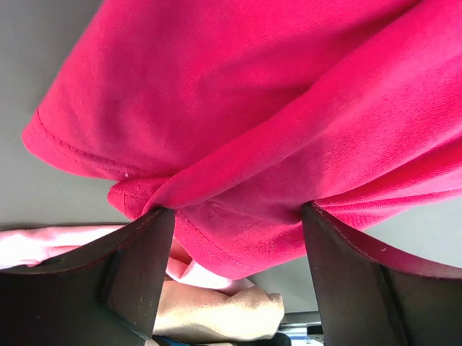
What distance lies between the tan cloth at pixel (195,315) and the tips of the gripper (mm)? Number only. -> 86
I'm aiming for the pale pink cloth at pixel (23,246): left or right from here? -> left
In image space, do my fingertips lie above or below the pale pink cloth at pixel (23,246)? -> above
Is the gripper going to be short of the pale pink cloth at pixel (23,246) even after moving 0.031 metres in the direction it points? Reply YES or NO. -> NO
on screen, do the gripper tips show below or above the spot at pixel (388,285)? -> above
